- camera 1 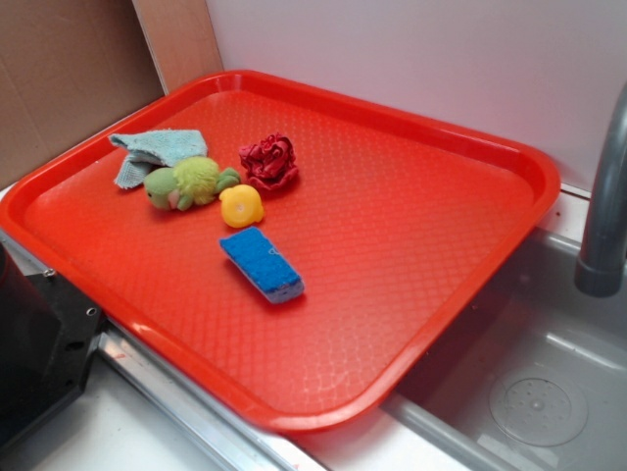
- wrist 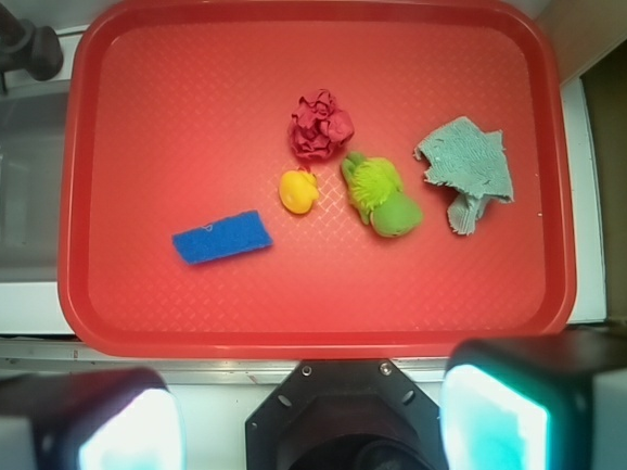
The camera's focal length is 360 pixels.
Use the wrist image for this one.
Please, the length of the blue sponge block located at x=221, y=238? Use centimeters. 7.2
